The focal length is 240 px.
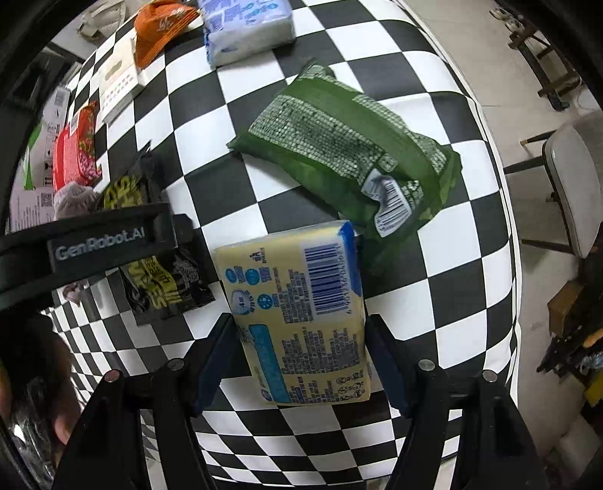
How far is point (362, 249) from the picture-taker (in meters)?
0.121

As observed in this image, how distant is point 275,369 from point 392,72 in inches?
7.62

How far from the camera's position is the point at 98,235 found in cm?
6.9

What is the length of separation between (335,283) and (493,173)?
13.9 centimetres

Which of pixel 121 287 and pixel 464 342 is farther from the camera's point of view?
pixel 121 287

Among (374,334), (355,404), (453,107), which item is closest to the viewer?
(374,334)

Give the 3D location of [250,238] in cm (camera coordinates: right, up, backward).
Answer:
(-3.1, 0.4, -14.1)

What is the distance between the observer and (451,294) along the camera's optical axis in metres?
0.129

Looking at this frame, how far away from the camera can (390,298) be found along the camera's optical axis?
5.30 inches

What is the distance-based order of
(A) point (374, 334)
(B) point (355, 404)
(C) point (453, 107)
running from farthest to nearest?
(B) point (355, 404) → (C) point (453, 107) → (A) point (374, 334)

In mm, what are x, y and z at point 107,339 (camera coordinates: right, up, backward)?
(-215, -101, -177)

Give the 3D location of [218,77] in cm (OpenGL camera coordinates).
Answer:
(-6.0, 12.3, -13.2)

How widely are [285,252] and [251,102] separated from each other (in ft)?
0.354

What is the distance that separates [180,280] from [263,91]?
14.0 centimetres

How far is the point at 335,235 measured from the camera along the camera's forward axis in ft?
0.290

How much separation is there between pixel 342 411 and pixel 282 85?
0.240 metres

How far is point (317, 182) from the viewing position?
12.0cm

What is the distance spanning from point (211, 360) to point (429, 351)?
14.1 cm

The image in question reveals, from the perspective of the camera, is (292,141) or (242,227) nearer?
(292,141)

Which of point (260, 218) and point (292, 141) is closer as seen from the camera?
point (292, 141)

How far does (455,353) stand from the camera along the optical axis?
13.2 cm

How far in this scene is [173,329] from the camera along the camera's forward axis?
159 mm

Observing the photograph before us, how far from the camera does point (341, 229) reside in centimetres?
8.9
